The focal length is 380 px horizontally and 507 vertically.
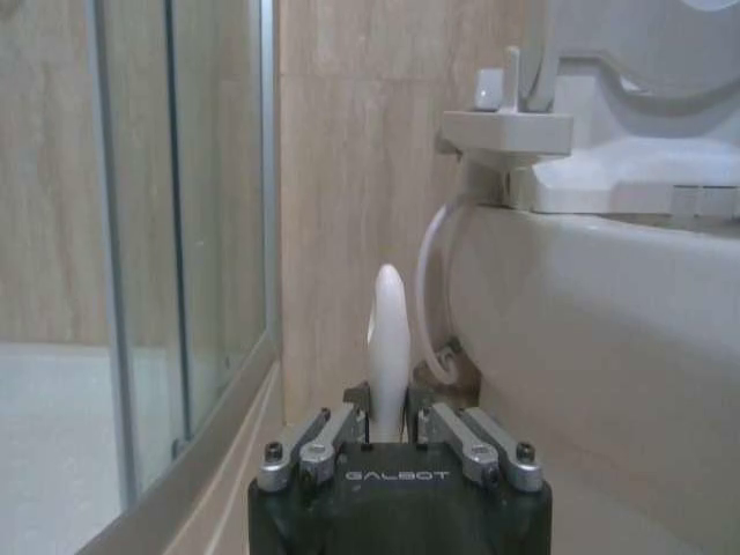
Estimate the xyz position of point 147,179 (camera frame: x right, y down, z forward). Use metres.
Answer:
(-0.236, -0.081, 0.386)

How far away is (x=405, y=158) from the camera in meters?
0.771

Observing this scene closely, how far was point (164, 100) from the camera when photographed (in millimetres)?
393

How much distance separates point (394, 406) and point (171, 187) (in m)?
0.341

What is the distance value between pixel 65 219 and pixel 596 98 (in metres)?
0.933

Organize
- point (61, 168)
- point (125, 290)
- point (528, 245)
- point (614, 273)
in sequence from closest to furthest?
point (614, 273), point (125, 290), point (528, 245), point (61, 168)

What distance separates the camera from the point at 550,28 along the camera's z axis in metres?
0.440

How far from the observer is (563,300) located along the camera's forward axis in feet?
1.179

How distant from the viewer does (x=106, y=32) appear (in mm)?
336

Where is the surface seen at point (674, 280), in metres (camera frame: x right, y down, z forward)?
(0.222, -0.002, 0.275)

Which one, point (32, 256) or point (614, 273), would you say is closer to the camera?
point (614, 273)

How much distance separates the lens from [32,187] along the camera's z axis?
0.739 m

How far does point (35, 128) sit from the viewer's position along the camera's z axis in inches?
28.05

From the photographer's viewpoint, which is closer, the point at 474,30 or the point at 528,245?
the point at 528,245

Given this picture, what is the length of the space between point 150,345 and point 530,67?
1.673 feet

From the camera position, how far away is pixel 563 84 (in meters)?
0.461

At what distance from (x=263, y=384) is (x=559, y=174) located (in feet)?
1.986

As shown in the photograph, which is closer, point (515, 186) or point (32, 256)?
point (515, 186)

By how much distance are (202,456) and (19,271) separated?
0.594 meters

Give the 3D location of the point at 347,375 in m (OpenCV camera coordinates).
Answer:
(-0.061, 0.149, 0.819)

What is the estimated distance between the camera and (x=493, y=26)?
74.4 centimetres

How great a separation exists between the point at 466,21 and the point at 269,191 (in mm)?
471

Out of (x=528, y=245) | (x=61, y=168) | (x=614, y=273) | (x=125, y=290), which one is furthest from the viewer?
(x=61, y=168)
